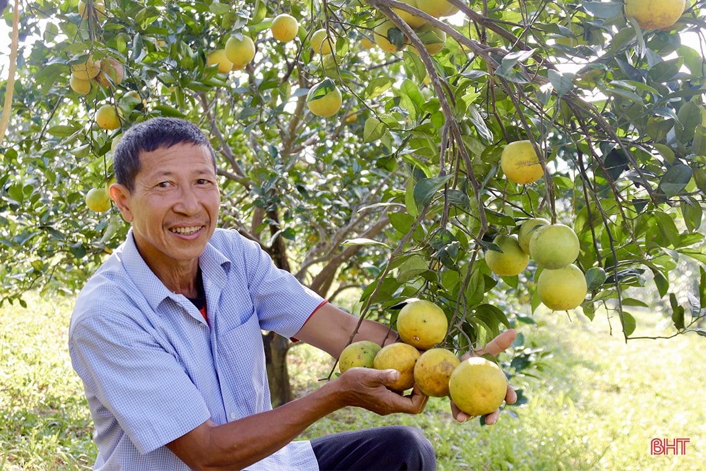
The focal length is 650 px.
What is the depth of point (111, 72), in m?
1.68
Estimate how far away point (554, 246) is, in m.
1.07
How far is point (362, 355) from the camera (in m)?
1.24
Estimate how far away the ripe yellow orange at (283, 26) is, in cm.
196.5
